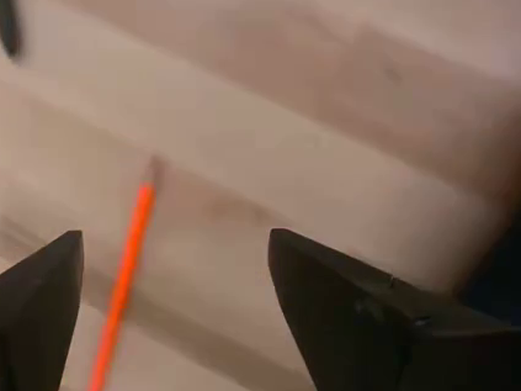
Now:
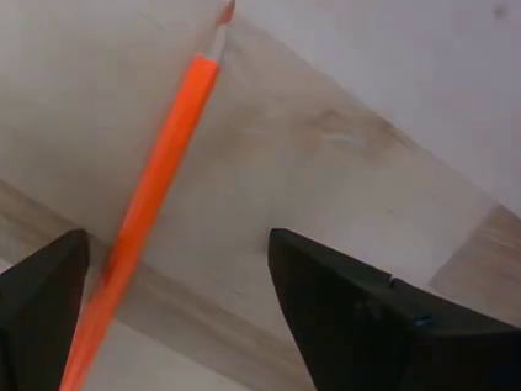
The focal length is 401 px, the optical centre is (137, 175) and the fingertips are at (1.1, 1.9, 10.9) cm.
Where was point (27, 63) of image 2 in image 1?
[65, 192]
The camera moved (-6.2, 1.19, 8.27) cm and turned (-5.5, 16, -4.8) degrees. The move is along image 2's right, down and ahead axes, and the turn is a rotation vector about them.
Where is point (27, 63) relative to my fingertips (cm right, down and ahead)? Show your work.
Same point in image 1: (65, 192)
Lens distortion: small
With the camera's turn undone = (65, 192) rotated by (5.5, -16, 4.8) degrees = (-60, 141)
Shift in x = -60 - 27 = -87 px
Pixels from centre = -60 - 137 = -197 px
Depth = (focal length * move right - pixels from centre * move ahead) / shift = (401 * (-6.2) - (-197) * 8.27) / (-87) = (-2486.2 - (-1629.19)) / (-87) = -857.01 / (-87) = 9.9 cm
Right of the camera = (x - centre x) * depth / focal length = (27 - 137) * 9.9 / 401 = -2.7 cm
Down from the camera = (y - centre y) * depth / focal length = (63 - 175) * 9.9 / 401 = -2.8 cm
From the fingertips = (right, down, depth) - fingertips = (-2.7, -2.8, 9.9) - (1.1, 1.9, 10.9) = (-3.8, -4.7, -1.0) cm
Between the fingers? no
